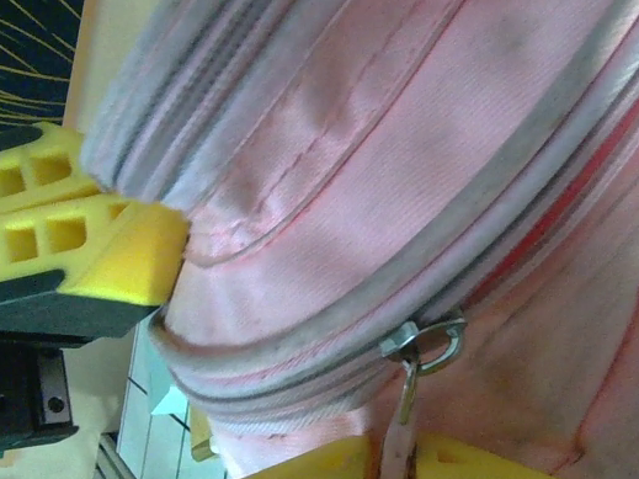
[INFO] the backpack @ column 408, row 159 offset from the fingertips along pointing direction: 0.8 cm
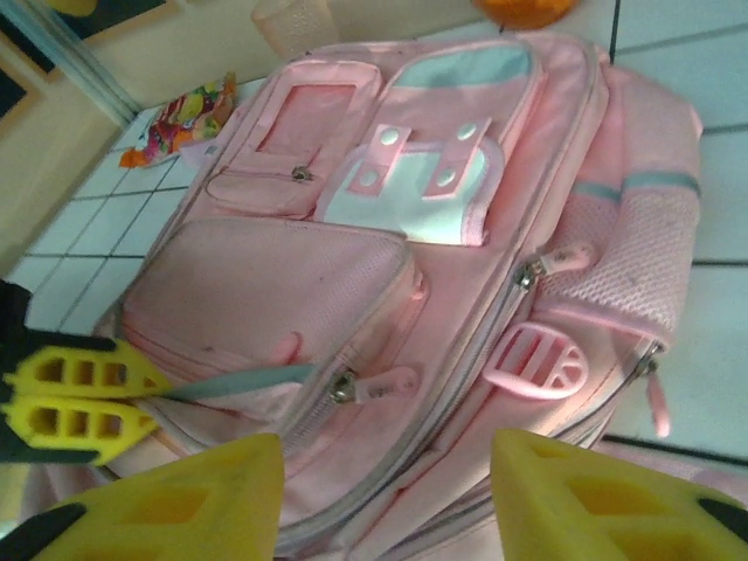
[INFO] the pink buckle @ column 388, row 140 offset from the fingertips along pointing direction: 24.2 cm
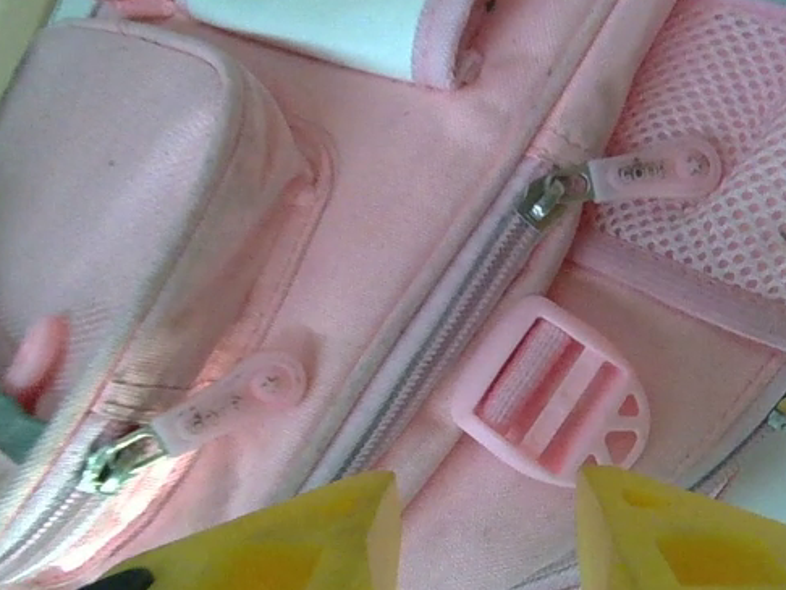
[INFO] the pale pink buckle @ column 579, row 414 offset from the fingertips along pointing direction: 3.6 cm
